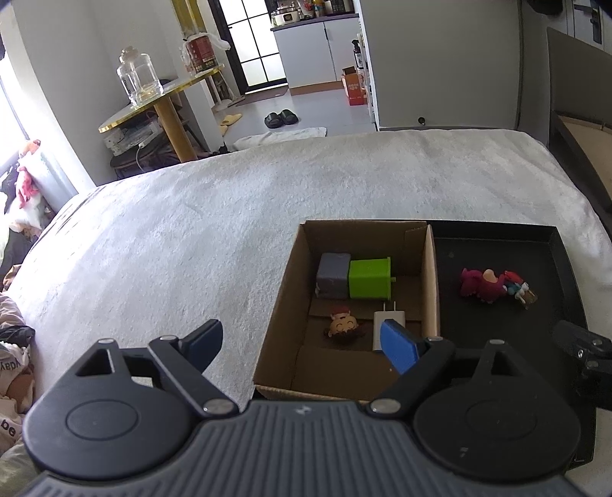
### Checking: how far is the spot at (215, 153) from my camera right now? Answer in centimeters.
175cm

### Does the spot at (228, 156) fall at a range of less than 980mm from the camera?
yes

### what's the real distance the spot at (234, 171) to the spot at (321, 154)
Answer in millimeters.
224mm

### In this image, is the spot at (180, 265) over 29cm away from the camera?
yes

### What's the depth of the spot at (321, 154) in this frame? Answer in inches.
25in

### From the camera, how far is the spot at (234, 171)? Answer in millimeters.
689mm

